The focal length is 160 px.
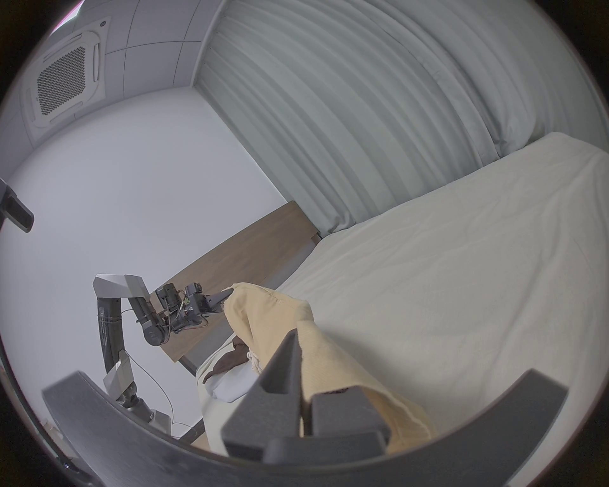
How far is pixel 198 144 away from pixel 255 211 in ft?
2.795

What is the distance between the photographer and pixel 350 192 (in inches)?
47.72

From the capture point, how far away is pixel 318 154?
1158 millimetres

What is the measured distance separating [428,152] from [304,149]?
873 mm

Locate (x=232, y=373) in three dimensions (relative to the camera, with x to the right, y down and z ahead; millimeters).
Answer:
(-243, 441, 443)

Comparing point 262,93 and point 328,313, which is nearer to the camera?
point 328,313

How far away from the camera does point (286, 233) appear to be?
54.22 inches

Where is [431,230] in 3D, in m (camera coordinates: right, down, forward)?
(0.479, -0.049, 0.518)

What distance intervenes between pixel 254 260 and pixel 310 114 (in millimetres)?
1119

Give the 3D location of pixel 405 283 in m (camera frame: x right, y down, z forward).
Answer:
(0.284, 0.110, 0.408)

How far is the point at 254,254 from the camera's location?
1159 mm

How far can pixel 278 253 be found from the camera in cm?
127.1

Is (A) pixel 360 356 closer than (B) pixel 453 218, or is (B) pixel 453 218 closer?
(A) pixel 360 356

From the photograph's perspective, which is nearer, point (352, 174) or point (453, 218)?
point (453, 218)

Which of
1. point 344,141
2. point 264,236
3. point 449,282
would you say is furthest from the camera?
point 264,236

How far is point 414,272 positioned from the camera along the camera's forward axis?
413 millimetres

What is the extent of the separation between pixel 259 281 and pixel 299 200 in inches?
30.76

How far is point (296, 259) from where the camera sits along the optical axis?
1.381 metres

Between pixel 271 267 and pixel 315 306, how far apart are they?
2.129 ft

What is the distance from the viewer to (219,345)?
840 millimetres

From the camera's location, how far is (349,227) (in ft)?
4.458

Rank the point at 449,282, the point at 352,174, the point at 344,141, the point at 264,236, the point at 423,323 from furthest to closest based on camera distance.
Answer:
the point at 264,236 → the point at 352,174 → the point at 344,141 → the point at 449,282 → the point at 423,323

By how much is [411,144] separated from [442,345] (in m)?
1.025
